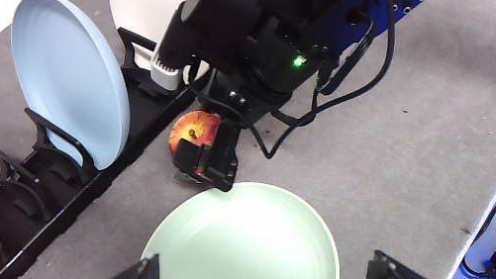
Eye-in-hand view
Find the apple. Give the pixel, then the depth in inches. (191, 130), 19 inches
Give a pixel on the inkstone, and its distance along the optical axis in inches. not found
